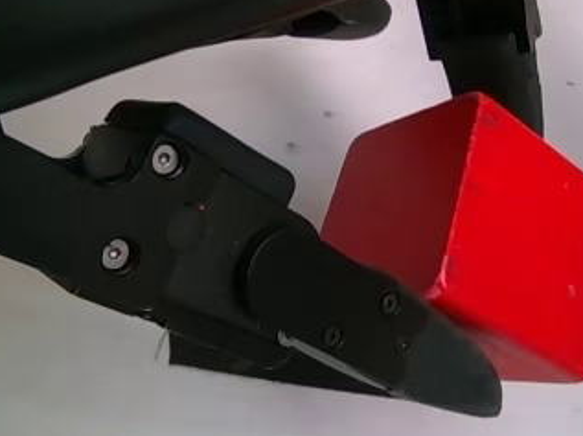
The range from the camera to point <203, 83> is 23.3 centimetres.
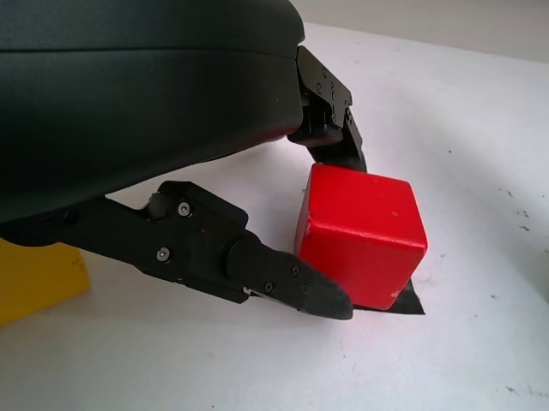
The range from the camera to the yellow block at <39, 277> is 13.3 centimetres.
